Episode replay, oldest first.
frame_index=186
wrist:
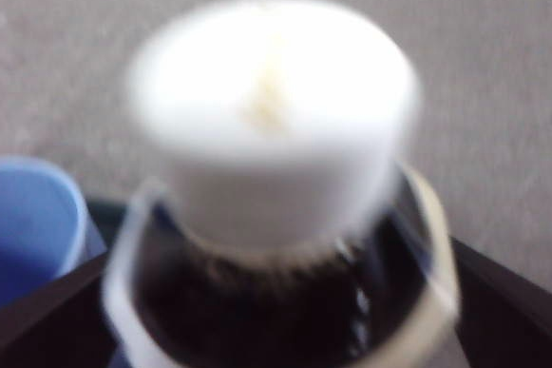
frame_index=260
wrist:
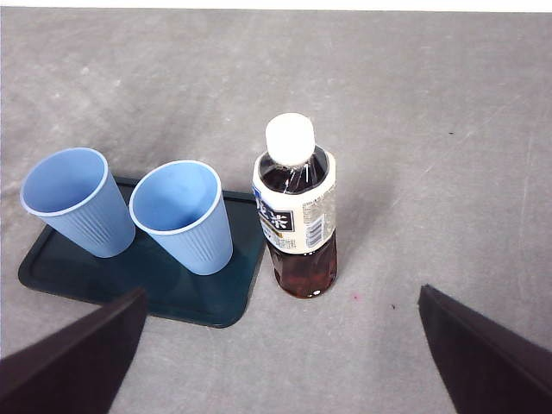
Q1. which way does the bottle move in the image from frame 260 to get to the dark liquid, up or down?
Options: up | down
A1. down

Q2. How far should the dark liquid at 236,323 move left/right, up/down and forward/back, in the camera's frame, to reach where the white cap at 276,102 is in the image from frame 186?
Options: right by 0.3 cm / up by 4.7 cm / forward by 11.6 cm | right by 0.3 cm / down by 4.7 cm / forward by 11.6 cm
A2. right by 0.3 cm / up by 4.7 cm / forward by 11.6 cm

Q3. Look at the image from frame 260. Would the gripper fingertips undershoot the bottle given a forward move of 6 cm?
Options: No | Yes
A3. Yes

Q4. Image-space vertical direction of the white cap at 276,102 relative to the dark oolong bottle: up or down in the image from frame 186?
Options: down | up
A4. up

